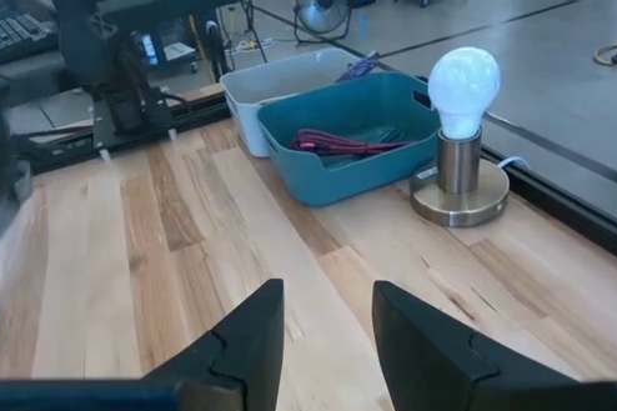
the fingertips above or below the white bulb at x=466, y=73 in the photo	below
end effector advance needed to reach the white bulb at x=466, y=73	261mm
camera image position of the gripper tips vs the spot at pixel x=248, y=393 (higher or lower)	higher
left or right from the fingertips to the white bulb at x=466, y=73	right
